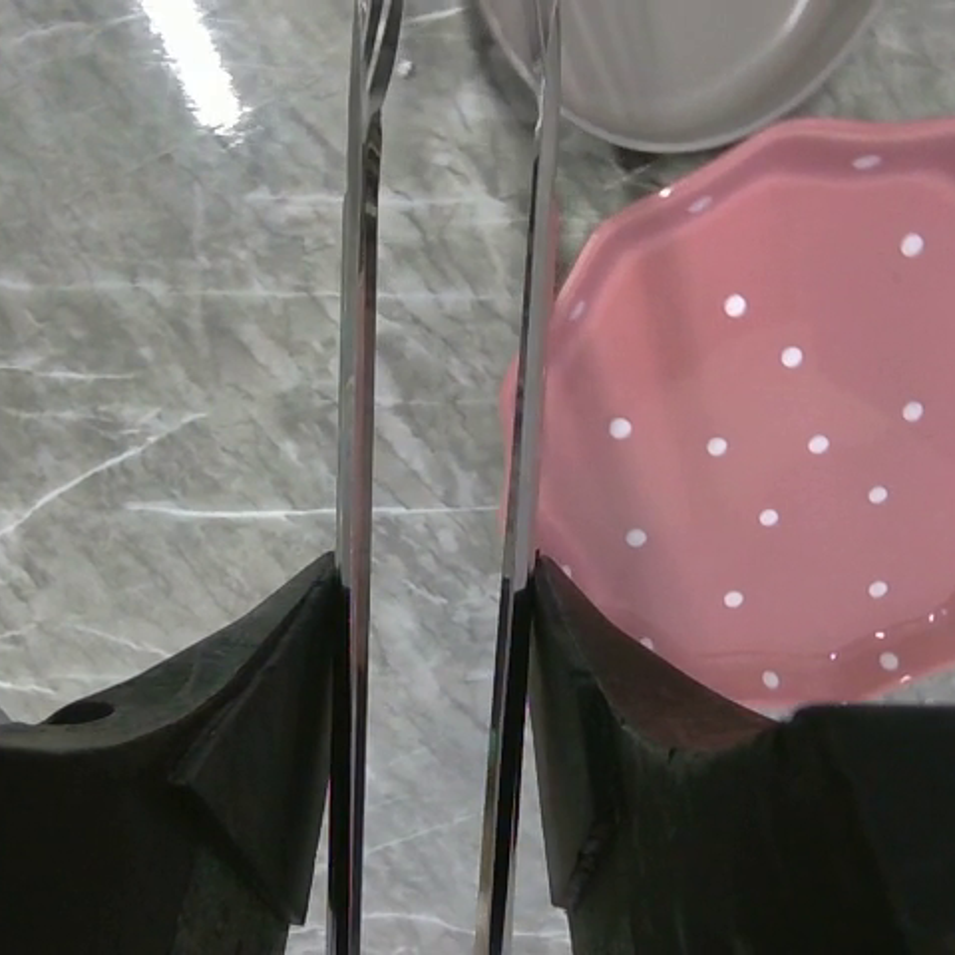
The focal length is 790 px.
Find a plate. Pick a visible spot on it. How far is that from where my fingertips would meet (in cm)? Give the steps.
Where the fingertips would meet: at (434, 570), depth: about 14.9 cm
Plate: at (661, 74), depth: about 21.7 cm
Forward = object depth - fingertip depth = 21.7 - 14.9 = 6.8 cm
Right of the fingertips: about 6.1 cm
Down from the fingertips: about -13.0 cm
Straight-line distance = sqrt(forward^2 + right^2 + down^2) = sqrt(6.8^2 + 6.1^2 + (-13.0)^2) = 15.9 cm
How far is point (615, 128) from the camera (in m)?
0.223
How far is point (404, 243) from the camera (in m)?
0.239
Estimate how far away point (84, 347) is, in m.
0.256
